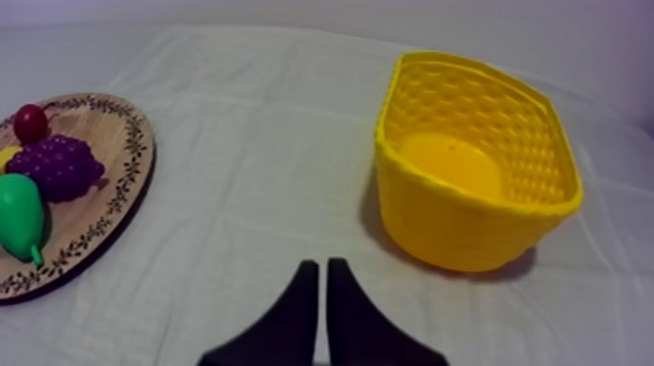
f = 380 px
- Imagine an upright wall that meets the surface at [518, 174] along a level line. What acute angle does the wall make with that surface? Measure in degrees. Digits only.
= 17
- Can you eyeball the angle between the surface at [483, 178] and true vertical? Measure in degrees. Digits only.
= 89
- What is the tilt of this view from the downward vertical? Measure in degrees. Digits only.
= 44
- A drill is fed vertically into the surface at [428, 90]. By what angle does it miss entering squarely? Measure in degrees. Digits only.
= 83
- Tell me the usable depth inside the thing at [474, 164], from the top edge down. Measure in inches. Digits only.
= 4.0
